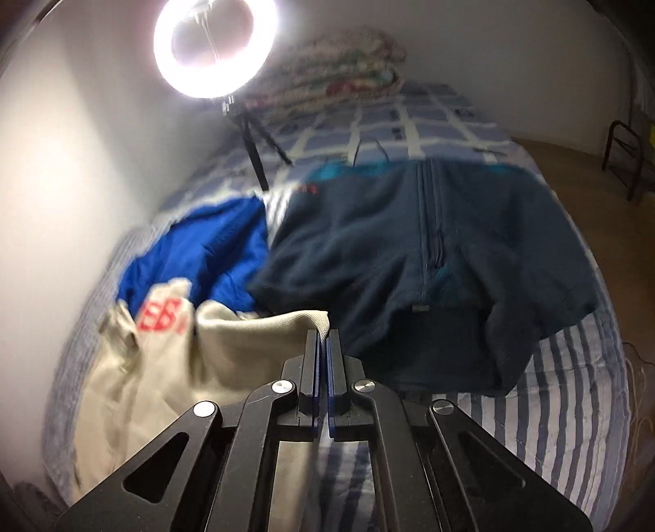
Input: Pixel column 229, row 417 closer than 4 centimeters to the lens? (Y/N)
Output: N
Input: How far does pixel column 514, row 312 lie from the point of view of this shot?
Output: 14.3 centimeters or so.
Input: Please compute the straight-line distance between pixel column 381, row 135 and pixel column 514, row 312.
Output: That's roughly 62.7 centimeters.
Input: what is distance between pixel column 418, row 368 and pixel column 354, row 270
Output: Around 9.8 centimeters, point to point.
